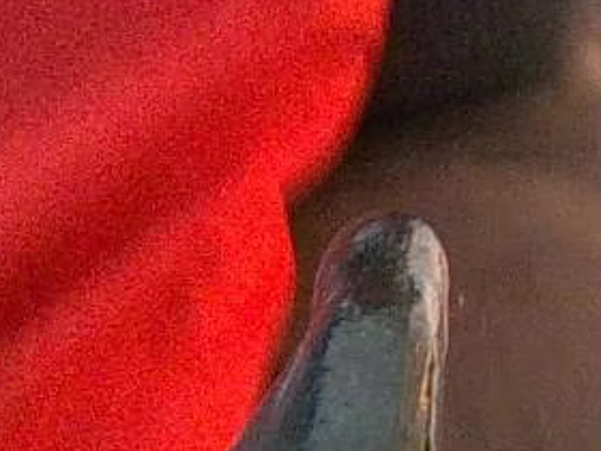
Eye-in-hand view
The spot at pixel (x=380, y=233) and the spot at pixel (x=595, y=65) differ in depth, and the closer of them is the spot at pixel (x=380, y=233).
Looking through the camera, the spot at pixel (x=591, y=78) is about 47.9 cm away.
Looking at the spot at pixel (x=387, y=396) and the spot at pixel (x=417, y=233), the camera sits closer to the spot at pixel (x=387, y=396).
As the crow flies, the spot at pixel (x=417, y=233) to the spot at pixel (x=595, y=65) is 43.9 cm.
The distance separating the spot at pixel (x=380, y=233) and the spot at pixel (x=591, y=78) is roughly 43.3 cm.
